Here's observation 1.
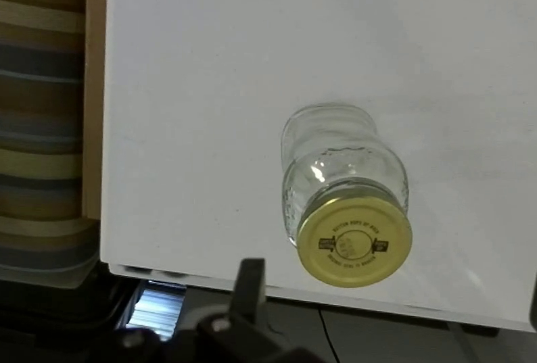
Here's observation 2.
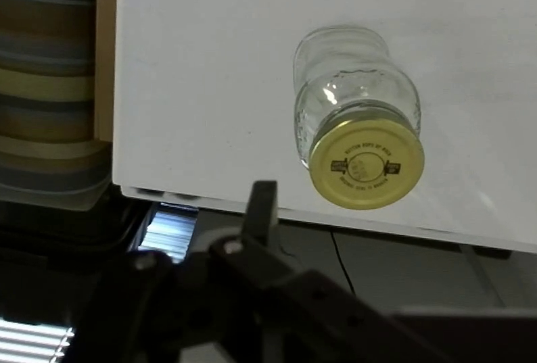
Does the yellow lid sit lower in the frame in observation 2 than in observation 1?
No
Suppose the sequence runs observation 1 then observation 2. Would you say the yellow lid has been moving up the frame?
Yes
